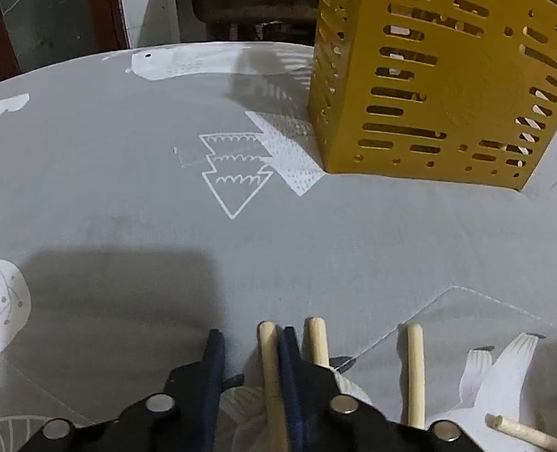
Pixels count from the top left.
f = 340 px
Between the grey printed tablecloth at x=389, y=238 and the yellow slotted utensil holder at x=444, y=73, what's the distance? Round it.

roughly 3 in

please estimate depth for the grey printed tablecloth at x=389, y=238
Round it.

roughly 6 in

Of the spot at pixel x=136, y=67 and the yellow slotted utensil holder at x=444, y=73, which is a longer way from the camera?

the spot at pixel x=136, y=67

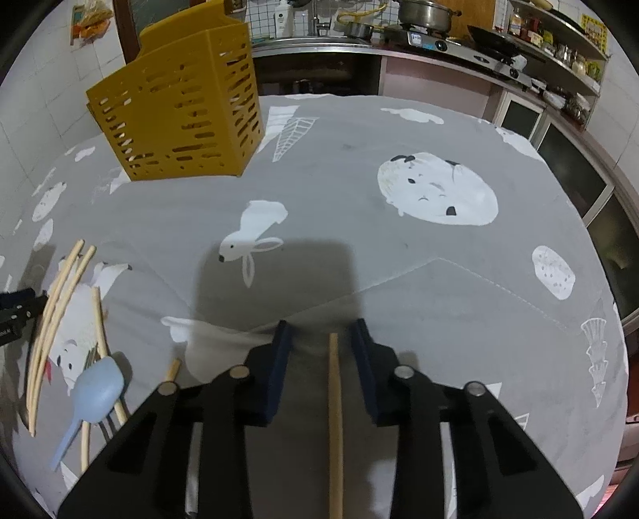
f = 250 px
Between the wooden chopstick at x=334, y=407 and the yellow slotted utensil holder at x=179, y=116, what's the distance? Round it.

roughly 9 in

please estimate depth for the grey cloth at x=399, y=279
Round it.

roughly 5 in

Of the yellow slotted utensil holder at x=179, y=116 and the spot at pixel x=319, y=134, which is a longer way from the camera?

the spot at pixel x=319, y=134

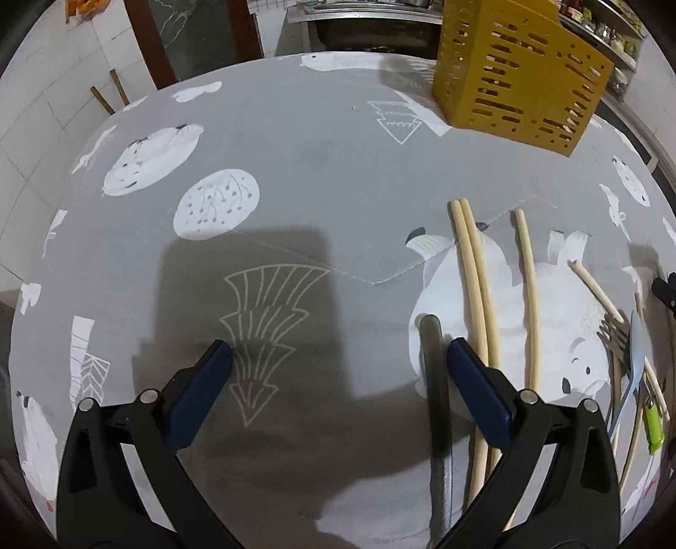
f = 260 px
Between the spot at pixel x=220, y=396 and the single chopstick at x=532, y=298, what's the distance? Round it.

roughly 6 in

please estimate depth for the single chopstick at x=532, y=298
Round it.

roughly 4 in

Of the spot at pixel x=297, y=221 and the dark handle at x=435, y=380, which is a longer way from the camera?

the spot at pixel x=297, y=221

